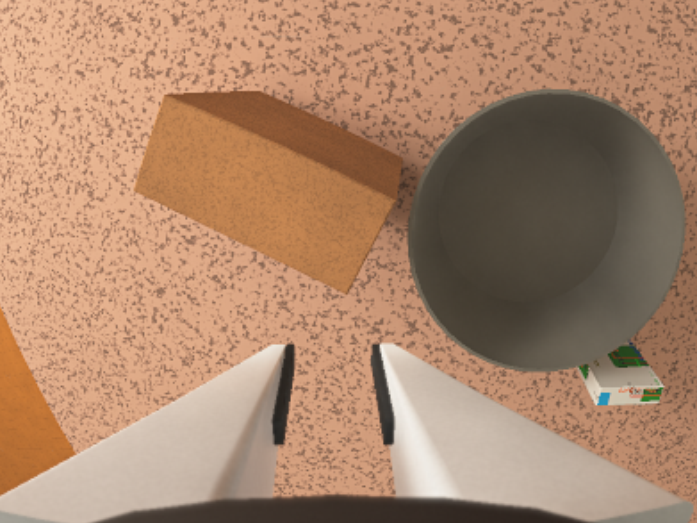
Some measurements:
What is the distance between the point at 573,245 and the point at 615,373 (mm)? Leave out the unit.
92
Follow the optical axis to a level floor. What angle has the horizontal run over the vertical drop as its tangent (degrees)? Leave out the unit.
21
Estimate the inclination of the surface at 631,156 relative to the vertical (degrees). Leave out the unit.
18
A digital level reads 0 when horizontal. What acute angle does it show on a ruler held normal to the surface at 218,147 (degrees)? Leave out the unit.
90
